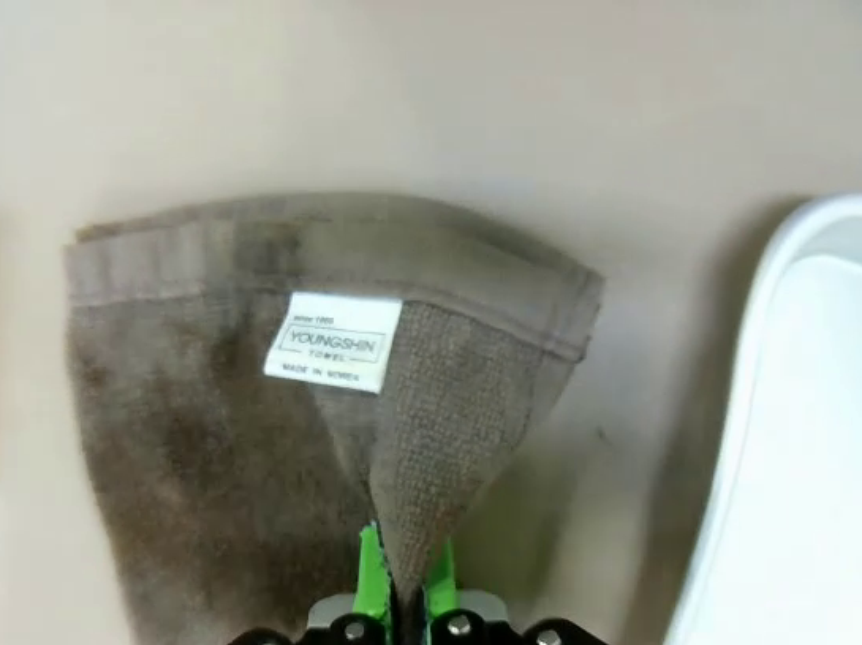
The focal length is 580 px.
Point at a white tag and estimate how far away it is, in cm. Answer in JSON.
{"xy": [334, 340], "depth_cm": 14.4}
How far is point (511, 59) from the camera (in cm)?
14.9
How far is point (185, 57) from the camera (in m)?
0.161
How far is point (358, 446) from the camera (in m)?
0.147
